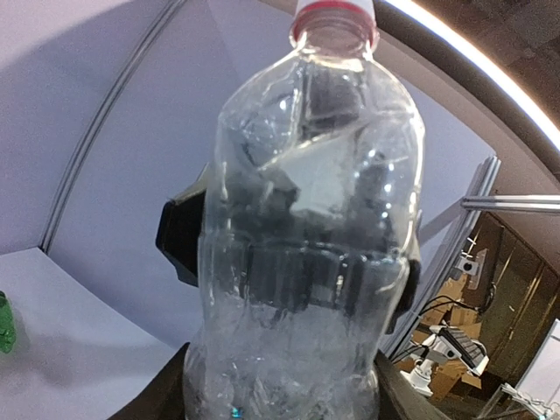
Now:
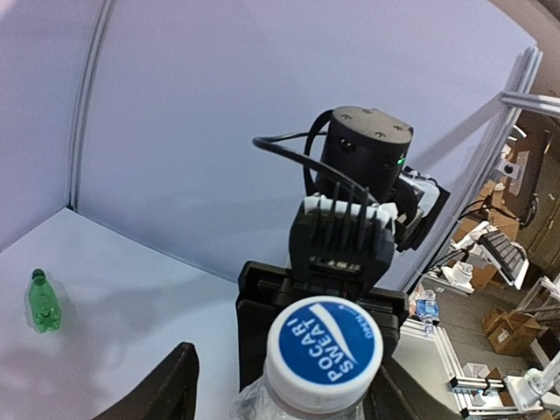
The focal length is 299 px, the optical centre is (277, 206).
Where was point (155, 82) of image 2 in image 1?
[154, 152]
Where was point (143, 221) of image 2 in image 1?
[112, 283]
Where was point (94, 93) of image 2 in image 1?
[94, 146]
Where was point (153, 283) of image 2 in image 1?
[112, 342]
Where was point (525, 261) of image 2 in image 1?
[485, 357]
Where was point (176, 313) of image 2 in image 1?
[132, 374]
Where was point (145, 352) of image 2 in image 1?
[96, 402]
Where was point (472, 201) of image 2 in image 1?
[432, 297]
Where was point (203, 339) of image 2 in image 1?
hidden
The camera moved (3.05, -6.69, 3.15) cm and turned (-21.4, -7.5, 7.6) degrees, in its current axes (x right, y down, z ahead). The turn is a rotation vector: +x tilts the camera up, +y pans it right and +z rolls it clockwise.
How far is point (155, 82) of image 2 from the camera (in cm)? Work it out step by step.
In image 1: (154, 152)
Lens distortion: too large to triangulate
Depth ≈ 63.4 cm
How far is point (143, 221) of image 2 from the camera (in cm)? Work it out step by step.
In image 1: (112, 283)
Lens distortion: too large to triangulate
Depth ≈ 78.1 cm
